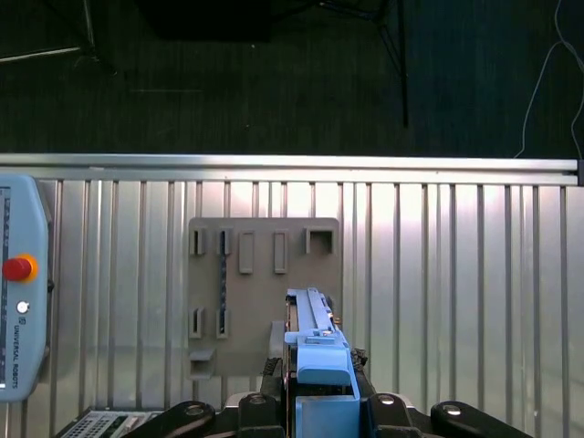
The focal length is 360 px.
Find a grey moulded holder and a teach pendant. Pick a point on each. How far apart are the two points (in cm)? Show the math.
Grey moulded holder: pixel (265, 274), depth ≈ 49.2 cm
Teach pendant: pixel (17, 302), depth ≈ 45.7 cm
Difference in the image plane ≈ 31.6 cm
Depth difference = 49.2 - 45.7 = 3.5 cm
Total distance = √(difference in the image plane² + depth difference²) = √(31.6² + 3.5²) = 31.8 cm
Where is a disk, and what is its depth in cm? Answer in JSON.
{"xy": [315, 320], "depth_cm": 18.8}
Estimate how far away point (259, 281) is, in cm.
49.2
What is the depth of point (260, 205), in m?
0.505
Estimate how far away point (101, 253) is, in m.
0.503
